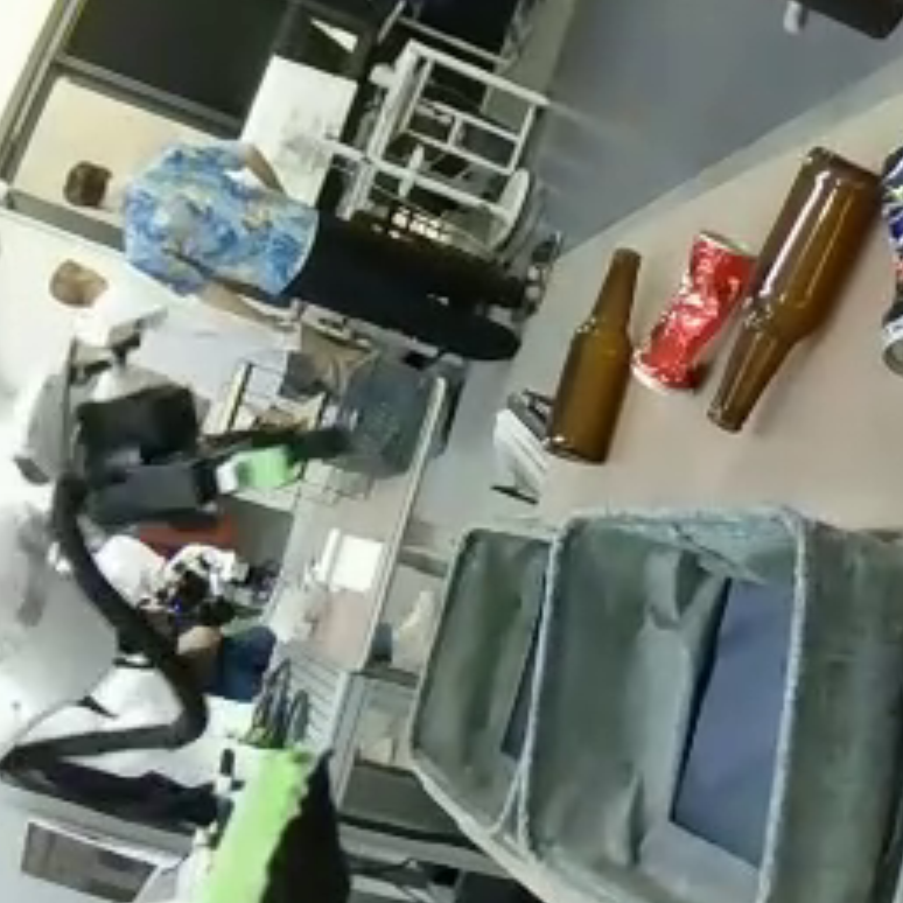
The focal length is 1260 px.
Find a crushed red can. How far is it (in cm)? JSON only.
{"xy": [670, 358], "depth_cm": 94.5}
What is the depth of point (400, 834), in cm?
246.4
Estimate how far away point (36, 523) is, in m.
0.719
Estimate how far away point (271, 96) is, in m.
5.066
